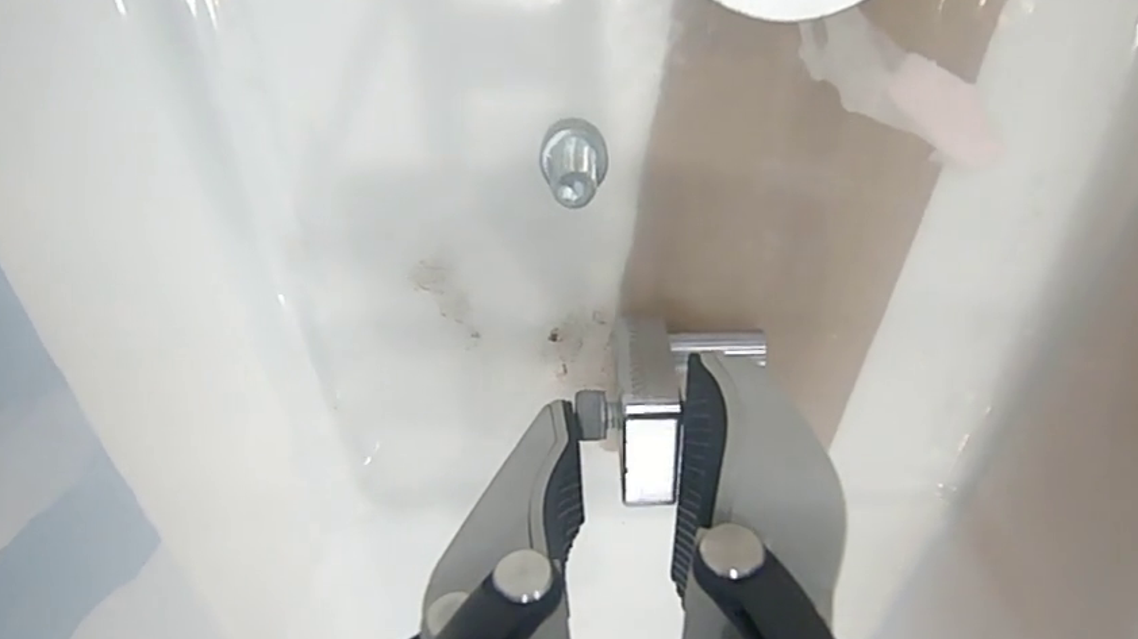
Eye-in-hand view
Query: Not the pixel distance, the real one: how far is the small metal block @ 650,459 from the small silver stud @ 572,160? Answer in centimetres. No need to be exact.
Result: Around 6 cm.
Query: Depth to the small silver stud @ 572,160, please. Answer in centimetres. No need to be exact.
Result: About 13 cm from the camera.
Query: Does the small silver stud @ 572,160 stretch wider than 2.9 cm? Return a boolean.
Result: False
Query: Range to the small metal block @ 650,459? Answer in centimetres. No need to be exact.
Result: The depth is 13 cm.
